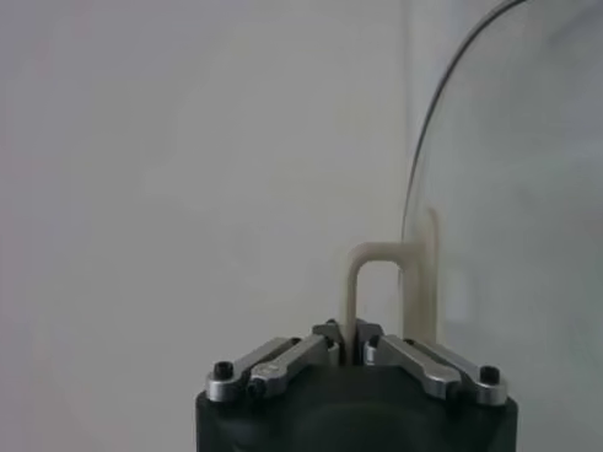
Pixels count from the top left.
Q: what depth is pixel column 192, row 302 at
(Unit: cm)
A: 56.5 cm
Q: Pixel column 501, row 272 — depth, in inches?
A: 13.1 in
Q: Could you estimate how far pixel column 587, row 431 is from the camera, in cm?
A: 24.0 cm
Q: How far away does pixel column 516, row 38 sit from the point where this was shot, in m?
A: 0.292 m
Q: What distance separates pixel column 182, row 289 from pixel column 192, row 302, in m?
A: 0.023 m
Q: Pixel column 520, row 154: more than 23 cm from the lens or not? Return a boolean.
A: True
